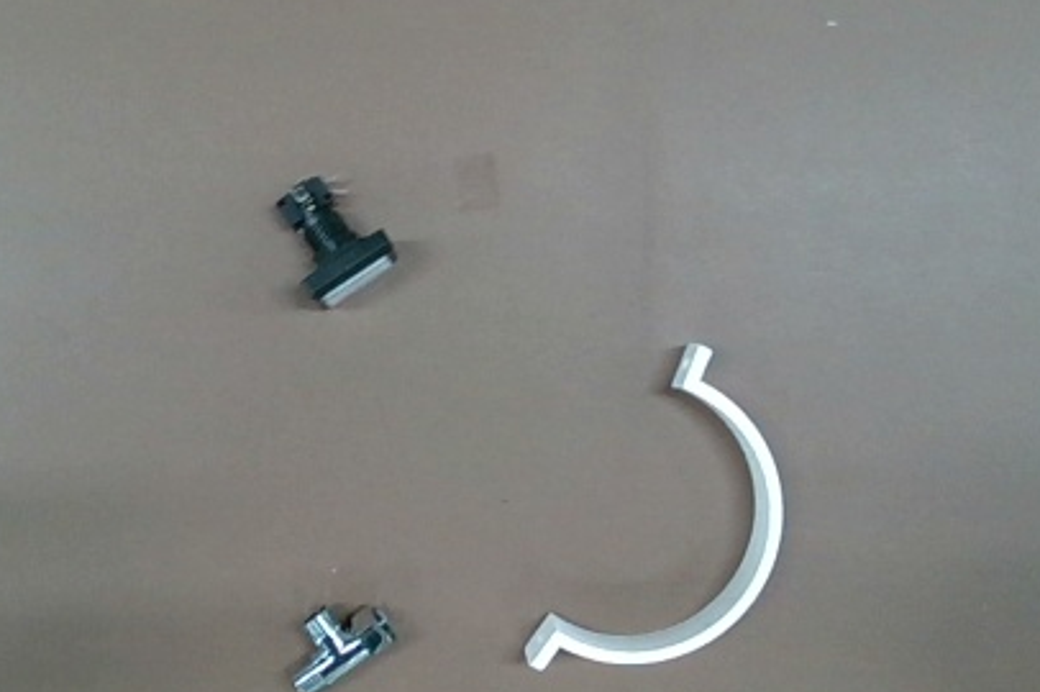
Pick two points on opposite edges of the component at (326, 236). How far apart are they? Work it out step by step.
Physical span ≈ 6.3 cm
Edges: (292, 190), (363, 285)
Span in the image = √((363 − 292)² + (285 − 190)²) = 119 px
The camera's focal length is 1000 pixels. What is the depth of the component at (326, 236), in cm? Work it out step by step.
Depth = focal length × physical span / span in the image = 1000 × 6.3 / 119 = 52.9 cm
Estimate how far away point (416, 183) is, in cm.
53.5
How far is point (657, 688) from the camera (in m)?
0.551
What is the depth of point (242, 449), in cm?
53.7
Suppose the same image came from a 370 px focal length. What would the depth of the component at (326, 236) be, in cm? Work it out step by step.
Depth = focal length × physical span / span in the image = 370 × 6.3 / 119 = 19.6 cm
